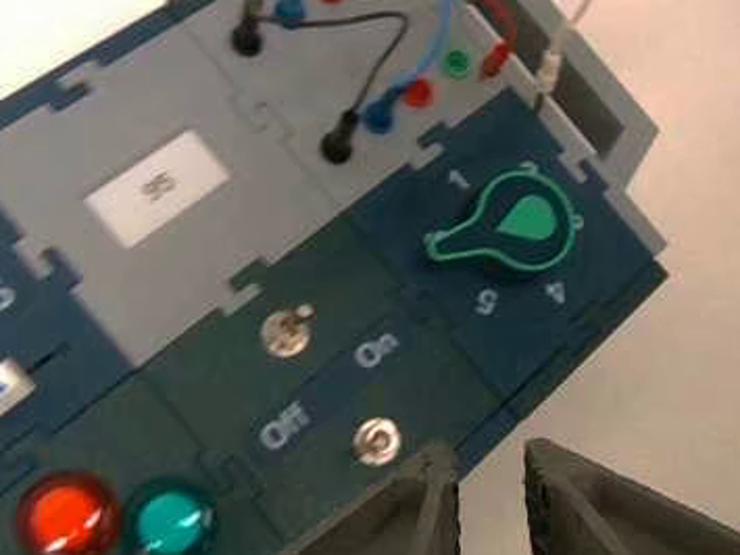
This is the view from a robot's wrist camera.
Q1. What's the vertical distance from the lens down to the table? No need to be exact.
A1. 42 centimetres

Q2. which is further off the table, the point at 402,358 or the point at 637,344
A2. The point at 402,358

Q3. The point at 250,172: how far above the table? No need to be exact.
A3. 8 centimetres

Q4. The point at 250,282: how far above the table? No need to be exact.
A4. 8 centimetres

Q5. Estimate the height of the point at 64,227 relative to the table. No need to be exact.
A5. 8 centimetres

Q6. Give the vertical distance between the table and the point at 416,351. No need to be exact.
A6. 8 centimetres

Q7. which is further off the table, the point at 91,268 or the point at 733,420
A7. The point at 91,268

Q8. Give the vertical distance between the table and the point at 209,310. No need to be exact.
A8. 8 centimetres

